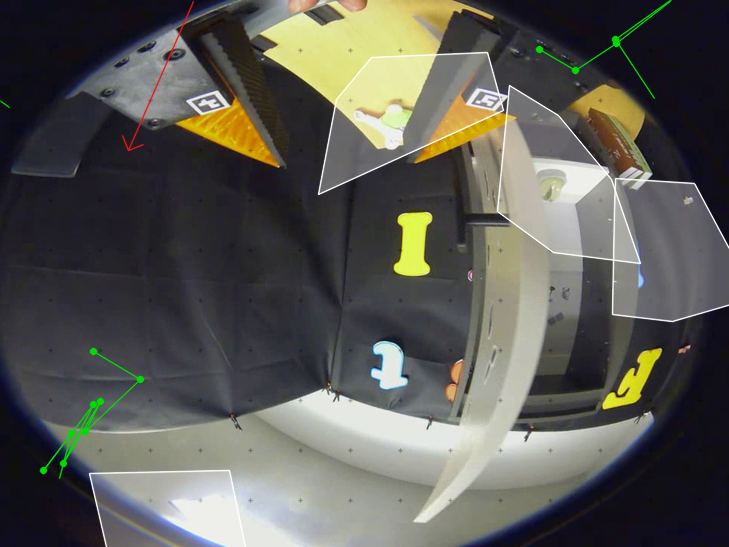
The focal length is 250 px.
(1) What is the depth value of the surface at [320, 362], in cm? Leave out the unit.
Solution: 116.0
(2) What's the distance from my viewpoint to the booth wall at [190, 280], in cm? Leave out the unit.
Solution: 60.3
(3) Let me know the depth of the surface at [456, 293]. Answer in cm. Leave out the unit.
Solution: 96.1
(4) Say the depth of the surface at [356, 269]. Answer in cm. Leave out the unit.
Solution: 119.7
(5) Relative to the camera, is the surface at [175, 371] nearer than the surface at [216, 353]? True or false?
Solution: True.
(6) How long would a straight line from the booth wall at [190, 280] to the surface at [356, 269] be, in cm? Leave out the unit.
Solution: 76.0
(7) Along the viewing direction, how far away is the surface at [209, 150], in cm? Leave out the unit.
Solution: 59.3
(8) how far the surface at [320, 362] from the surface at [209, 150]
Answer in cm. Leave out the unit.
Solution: 115.7
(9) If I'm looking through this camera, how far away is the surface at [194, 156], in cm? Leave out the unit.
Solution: 55.6
